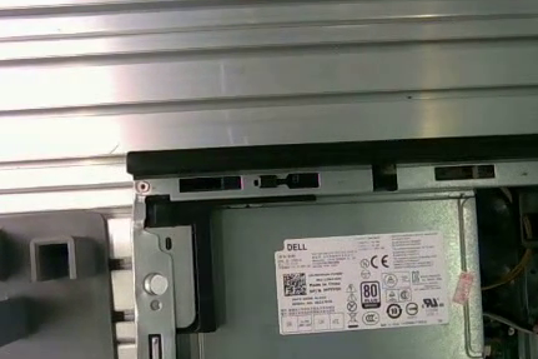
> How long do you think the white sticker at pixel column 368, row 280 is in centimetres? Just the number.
7.7
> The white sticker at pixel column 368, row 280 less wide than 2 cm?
no
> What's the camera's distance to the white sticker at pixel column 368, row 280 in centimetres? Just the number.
22.3
